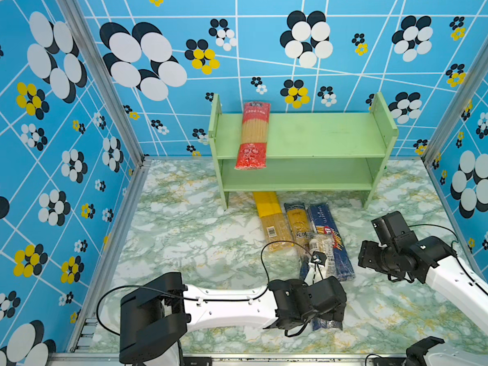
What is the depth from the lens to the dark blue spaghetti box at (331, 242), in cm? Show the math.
Physical span ~ 28.0 cm
Opposite edges: (312, 203), (350, 281)
Span in pixels = sqrt((350 - 312)**2 + (281 - 203)**2) = 87 px
Focal length ~ 300 px
Depth = focal length * physical span / span in pixels = 300 * 28.0 / 87 = 96.6 cm
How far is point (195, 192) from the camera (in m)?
1.121
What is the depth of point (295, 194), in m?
1.118
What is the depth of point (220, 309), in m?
0.477
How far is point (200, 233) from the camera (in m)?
1.013
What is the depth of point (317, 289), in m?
0.593
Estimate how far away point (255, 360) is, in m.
0.784
